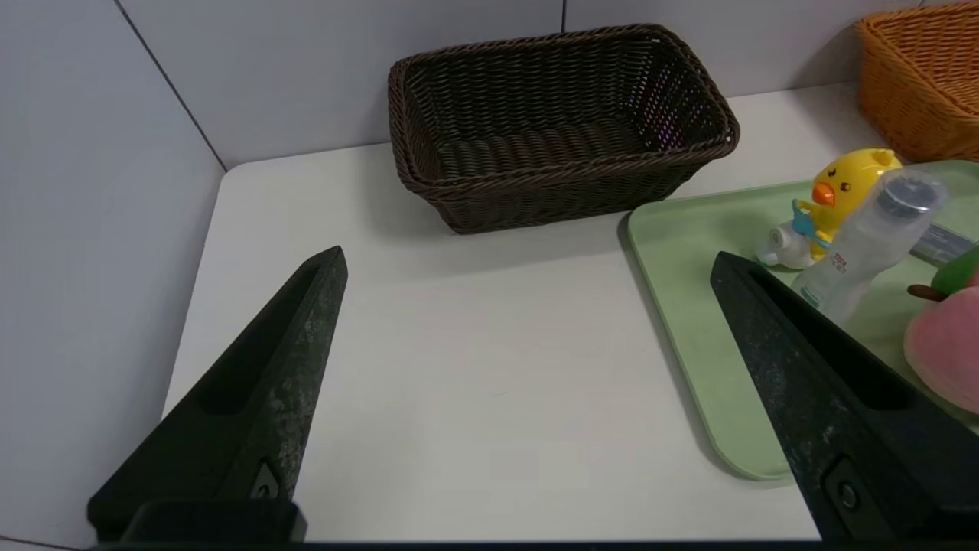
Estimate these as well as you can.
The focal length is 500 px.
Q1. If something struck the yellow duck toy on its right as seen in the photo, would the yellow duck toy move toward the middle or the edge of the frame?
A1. the middle

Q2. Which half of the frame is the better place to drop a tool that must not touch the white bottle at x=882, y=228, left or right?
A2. left

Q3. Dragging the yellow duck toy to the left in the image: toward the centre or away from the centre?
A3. toward the centre

